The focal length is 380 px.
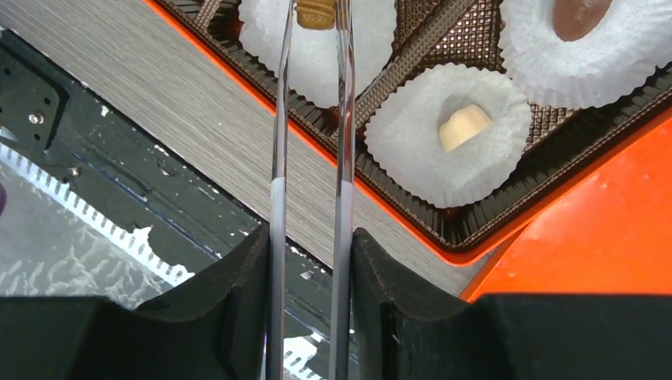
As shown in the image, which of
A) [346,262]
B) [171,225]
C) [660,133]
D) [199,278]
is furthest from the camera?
[171,225]

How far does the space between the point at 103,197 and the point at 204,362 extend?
0.341 meters

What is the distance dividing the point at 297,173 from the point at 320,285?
0.342 feet

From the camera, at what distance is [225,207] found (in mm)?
321

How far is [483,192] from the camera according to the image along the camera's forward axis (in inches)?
9.81

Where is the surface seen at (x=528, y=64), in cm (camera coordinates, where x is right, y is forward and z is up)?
(10.8, 21.9, 7.1)

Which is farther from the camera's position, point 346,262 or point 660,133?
point 660,133

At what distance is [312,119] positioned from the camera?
0.756 feet

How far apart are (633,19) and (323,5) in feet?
0.542

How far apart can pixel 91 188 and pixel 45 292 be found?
0.175 meters

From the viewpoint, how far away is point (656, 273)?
0.867 feet

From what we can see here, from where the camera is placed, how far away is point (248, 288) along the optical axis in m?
0.096

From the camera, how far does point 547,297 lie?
0.116 ft

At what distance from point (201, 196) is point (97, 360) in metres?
0.299

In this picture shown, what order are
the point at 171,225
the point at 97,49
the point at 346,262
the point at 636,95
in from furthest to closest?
the point at 171,225, the point at 97,49, the point at 636,95, the point at 346,262

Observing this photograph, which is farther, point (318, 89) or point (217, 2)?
point (318, 89)

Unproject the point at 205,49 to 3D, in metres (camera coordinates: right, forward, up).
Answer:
(-0.073, 0.211, 0.079)

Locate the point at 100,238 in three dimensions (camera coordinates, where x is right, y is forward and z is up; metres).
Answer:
(-0.233, 0.364, -0.048)

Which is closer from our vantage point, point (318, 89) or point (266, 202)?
point (318, 89)

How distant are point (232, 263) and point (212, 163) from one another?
0.221 metres

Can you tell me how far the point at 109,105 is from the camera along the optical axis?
0.305m

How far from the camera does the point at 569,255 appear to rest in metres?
0.271

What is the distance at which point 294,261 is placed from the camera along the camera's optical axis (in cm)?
32.8
